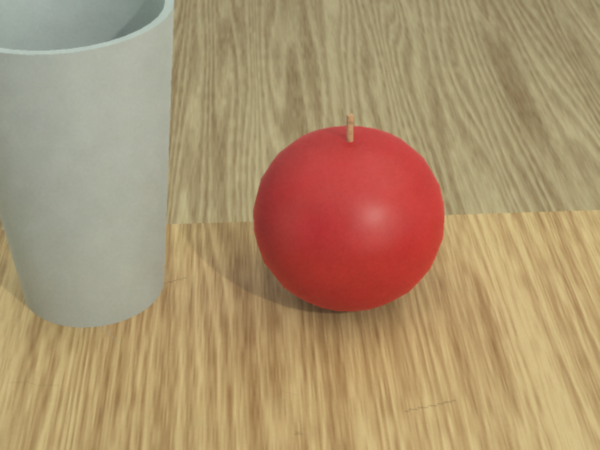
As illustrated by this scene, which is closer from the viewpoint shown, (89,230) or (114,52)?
(114,52)

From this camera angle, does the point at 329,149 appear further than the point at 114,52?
Yes

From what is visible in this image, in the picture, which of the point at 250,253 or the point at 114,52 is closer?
the point at 114,52

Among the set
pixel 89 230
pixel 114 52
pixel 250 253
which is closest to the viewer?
pixel 114 52

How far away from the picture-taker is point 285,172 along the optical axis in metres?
0.416

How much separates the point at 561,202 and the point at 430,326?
1664mm

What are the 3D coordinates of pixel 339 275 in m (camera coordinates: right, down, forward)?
(0.014, 0.017, 0.408)

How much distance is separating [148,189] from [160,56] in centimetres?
4.9

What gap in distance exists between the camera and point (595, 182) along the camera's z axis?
2100mm

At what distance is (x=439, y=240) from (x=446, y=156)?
1.777 metres

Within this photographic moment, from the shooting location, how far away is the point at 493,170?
213.9cm

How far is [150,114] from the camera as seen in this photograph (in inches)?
15.64

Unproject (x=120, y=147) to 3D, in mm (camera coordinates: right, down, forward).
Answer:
(-59, -26, 393)

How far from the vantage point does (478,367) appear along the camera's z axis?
41.4 cm

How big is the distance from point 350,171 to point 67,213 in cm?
9.7

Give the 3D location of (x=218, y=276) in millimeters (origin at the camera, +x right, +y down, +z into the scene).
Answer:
(-32, 20, 462)

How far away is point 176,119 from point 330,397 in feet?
6.391

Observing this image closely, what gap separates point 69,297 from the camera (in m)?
0.426

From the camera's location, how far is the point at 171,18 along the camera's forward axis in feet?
1.289

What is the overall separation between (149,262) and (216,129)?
1.858 meters

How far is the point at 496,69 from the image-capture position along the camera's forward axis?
2.489m

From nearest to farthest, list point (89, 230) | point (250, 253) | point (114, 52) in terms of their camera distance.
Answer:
point (114, 52), point (89, 230), point (250, 253)

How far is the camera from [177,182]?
2114mm
